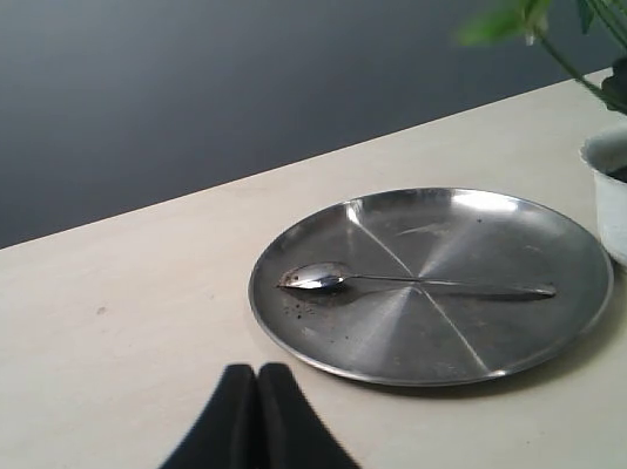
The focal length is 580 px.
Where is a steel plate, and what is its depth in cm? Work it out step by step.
Pixel: (388, 333)
Edge pixels: (249, 287), (611, 287)
Size in pixels = 611 − 249 = 362 px
Physical size ≈ 26.1 cm
Distance = focal length × physical size ÷ size in pixels = 580 × 26.1 ÷ 362 = 41.8 cm
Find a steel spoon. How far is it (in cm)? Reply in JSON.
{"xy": [319, 274], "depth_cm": 48.1}
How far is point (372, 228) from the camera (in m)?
0.54
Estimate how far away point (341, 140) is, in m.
1.06
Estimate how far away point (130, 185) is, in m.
1.02
